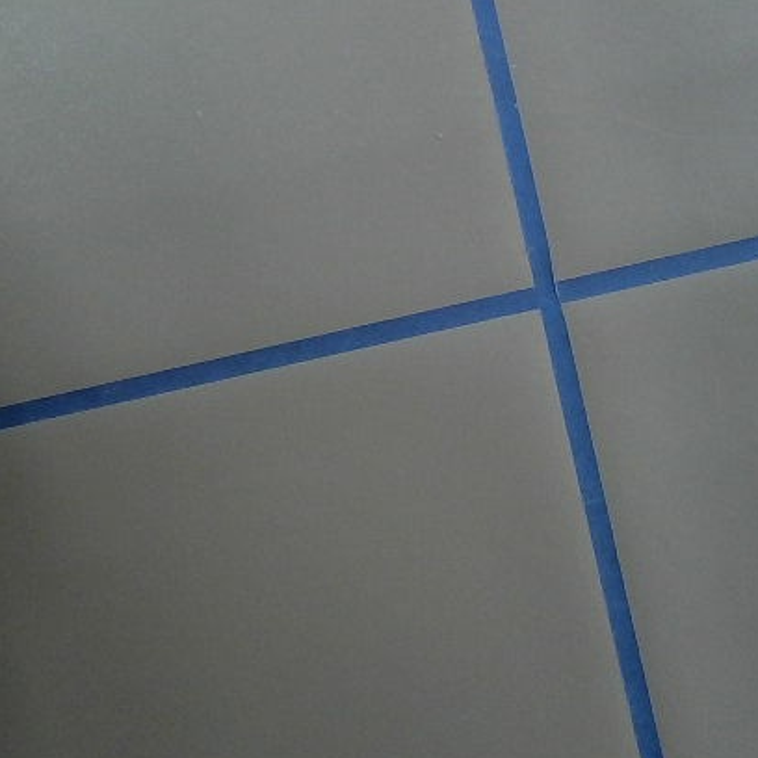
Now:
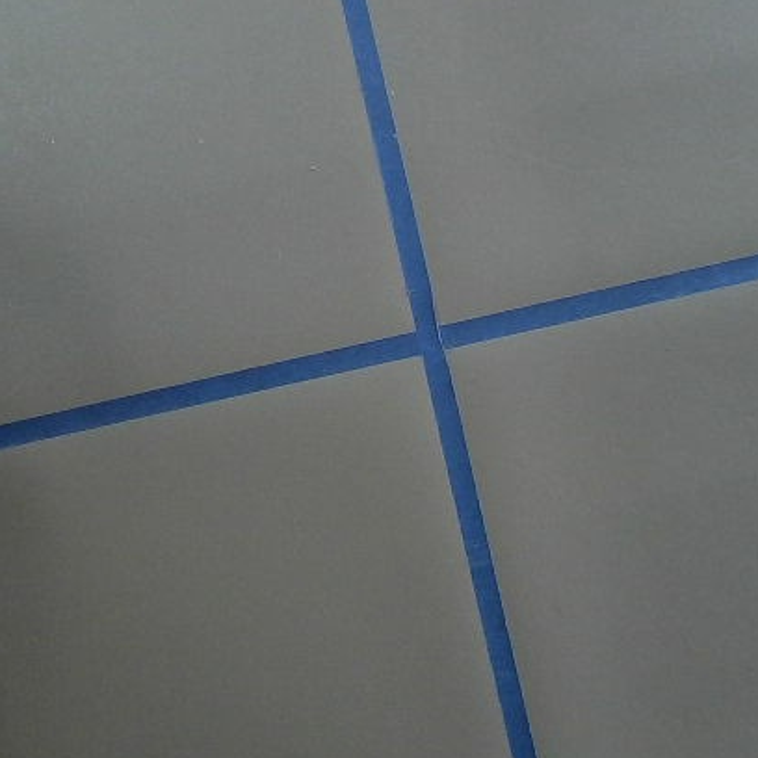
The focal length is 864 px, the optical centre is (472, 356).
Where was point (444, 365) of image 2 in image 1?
[561, 317]
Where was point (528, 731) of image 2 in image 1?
[638, 657]
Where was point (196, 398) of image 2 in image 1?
[331, 349]
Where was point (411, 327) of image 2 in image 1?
[530, 283]
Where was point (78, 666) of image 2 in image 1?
[221, 596]
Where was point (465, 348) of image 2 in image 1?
[581, 302]
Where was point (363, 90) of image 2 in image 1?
[486, 64]
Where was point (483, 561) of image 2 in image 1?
[597, 500]
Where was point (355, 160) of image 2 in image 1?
[479, 129]
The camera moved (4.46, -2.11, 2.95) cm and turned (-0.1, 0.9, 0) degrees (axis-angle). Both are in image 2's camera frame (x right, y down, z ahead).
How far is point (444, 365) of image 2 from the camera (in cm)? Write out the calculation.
Match in image 1: (561, 317)
Lens distortion: small
Corrected for the turn = (561, 317) rotated by (0.1, -0.9, 0) degrees = (547, 316)
Disparity in x = 547 − 444 = 103 px
Pixels from centre = 547 − 472 = 75 px
Depth = (focal length × move right − pixels from centre × move ahead) / disparity = (864 × 4.46 − 75 × 2.95) / 103 = (3853.44 − 221.25) / 103 = 3632.19 / 103 = 35.3 cm
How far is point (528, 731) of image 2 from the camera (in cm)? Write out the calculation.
Match in image 1: (638, 657)
Lens distortion: small
Corrected for the turn = (638, 657) rotated by (0.1, -0.9, 0) degrees = (624, 654)
Disparity in x = 624 − 528 = 96 px
Pixels from centre = 624 − 472 = 152 px
Depth = (focal length × move right − pixels from centre × move ahead) / disparity = (864 × 4.46 − 152 × 2.95) / 96 = (3853.44 − 448.4) / 96 = 3405.04 / 96 = 35.5 cm
